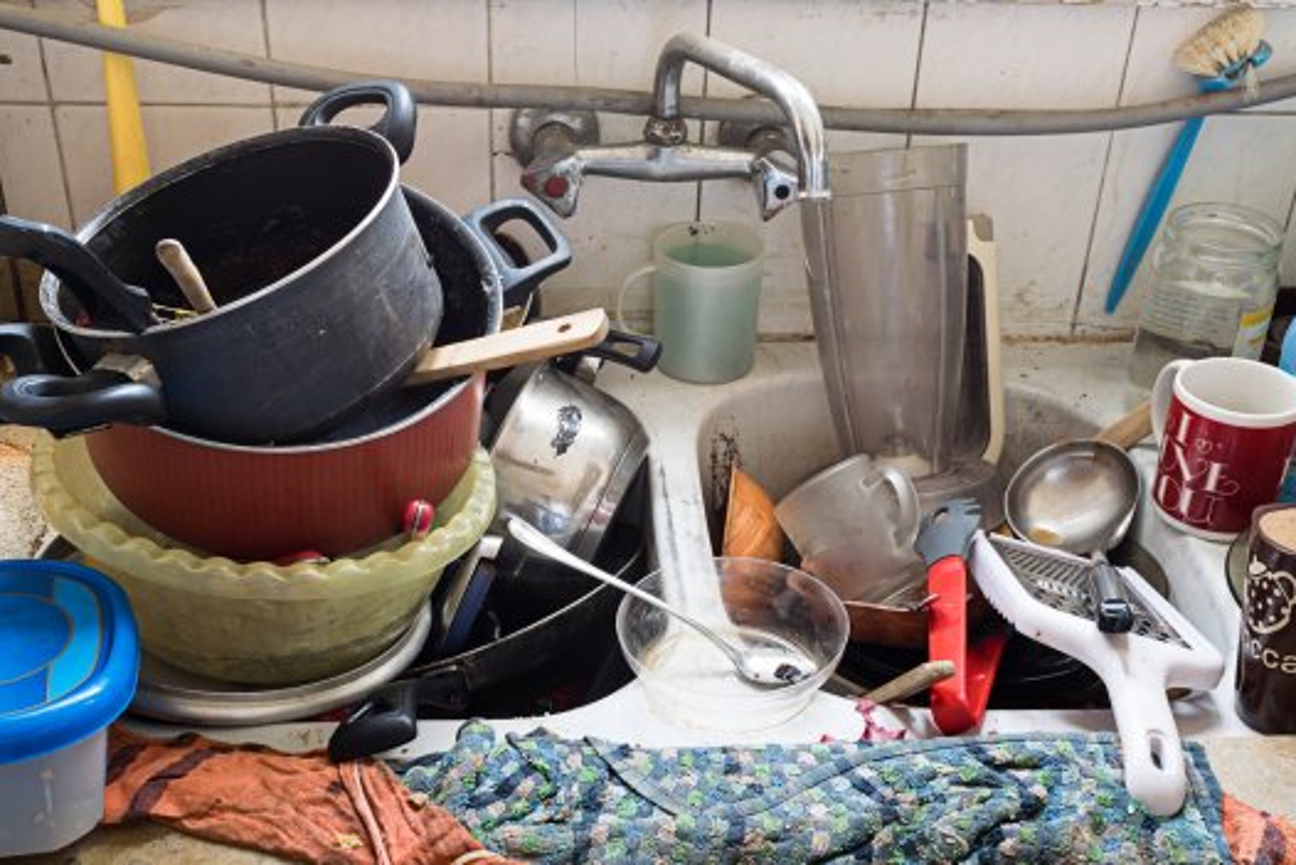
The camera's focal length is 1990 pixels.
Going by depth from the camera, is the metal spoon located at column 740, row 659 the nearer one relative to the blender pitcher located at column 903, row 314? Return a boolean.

True

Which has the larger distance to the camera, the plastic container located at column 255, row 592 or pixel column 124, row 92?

Pixel column 124, row 92, by depth.

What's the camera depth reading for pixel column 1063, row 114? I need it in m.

The camera is 1.41 m from pixel column 1063, row 114.

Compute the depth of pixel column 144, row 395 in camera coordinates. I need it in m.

I'd estimate 0.96 m.

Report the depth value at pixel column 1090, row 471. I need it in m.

1.36 m, roughly.

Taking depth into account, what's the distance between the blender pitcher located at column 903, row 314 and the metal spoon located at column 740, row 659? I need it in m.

About 0.34 m.

